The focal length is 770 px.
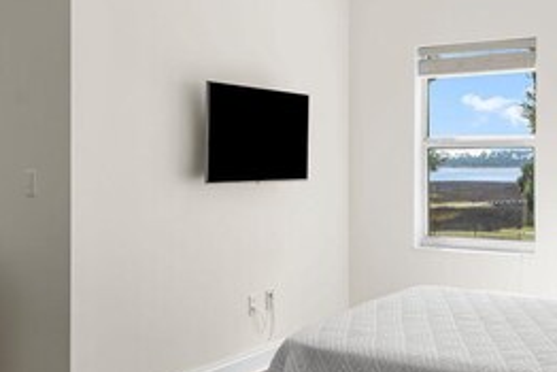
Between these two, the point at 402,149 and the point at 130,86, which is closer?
the point at 130,86

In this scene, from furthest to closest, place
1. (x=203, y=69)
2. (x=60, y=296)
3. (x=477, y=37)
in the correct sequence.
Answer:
1. (x=477, y=37)
2. (x=203, y=69)
3. (x=60, y=296)

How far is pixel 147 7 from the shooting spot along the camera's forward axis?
3.82m

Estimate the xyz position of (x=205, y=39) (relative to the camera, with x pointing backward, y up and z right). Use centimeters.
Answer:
(-418, 80, -40)

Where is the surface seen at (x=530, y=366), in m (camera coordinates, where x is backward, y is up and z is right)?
(-2.70, -0.63, 0.88)

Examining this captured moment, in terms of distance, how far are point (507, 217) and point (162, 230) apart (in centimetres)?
238

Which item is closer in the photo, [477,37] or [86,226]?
[86,226]

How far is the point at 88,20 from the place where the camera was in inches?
138

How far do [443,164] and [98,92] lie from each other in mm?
2653

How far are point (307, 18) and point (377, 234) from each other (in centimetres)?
158

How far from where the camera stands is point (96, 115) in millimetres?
3568

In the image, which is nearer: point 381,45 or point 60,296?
point 60,296

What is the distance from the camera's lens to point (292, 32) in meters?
4.87

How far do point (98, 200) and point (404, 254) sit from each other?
8.00 feet

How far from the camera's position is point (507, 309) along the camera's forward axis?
3.58 meters

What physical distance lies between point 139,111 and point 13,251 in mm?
901

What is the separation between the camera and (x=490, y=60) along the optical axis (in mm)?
4966

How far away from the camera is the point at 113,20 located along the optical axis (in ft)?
12.0

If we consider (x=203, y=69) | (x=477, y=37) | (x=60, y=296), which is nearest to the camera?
(x=60, y=296)

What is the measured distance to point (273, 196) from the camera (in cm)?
474

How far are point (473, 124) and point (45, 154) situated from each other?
290 cm

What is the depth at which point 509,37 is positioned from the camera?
4.83m

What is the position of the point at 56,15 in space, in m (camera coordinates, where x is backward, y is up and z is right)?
(-3.49, 0.78, -1.01)
